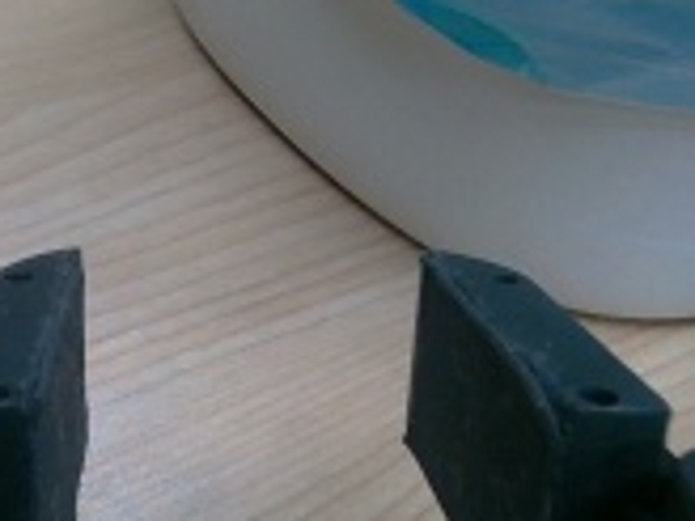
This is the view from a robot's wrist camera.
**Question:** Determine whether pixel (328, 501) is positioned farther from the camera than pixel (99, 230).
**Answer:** No

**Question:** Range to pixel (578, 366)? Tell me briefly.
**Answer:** 0.081 meters, roughly.

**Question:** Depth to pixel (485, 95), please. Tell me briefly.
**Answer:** Roughly 0.146 meters.

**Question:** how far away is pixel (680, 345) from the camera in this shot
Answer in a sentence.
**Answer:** It's 0.174 meters away.

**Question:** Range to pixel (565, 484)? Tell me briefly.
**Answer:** Depth: 0.076 meters.

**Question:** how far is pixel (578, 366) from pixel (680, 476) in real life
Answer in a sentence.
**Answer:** That's roughly 0.012 meters.

